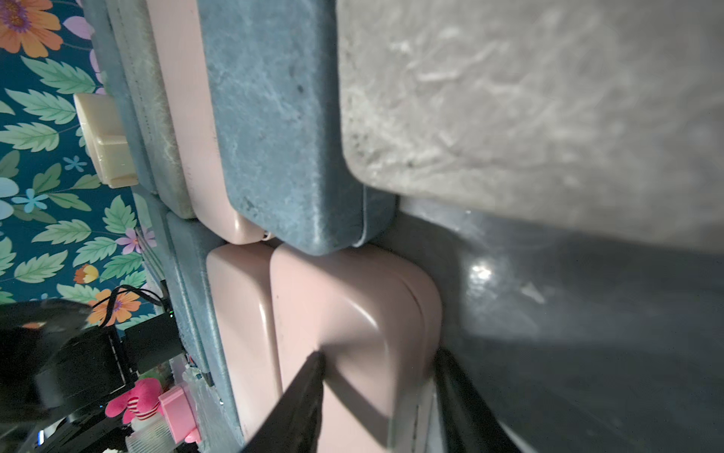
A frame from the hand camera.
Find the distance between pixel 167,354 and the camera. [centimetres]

36.6

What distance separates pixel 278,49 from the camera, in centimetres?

6.2

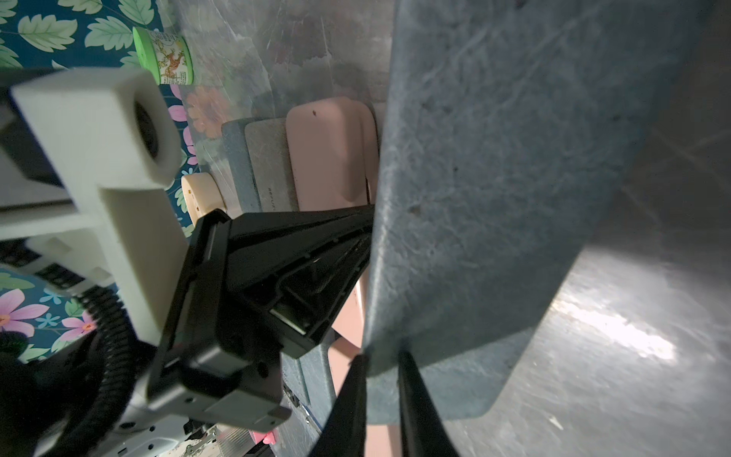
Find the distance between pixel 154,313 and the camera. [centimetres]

9.9

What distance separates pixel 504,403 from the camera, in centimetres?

14.7

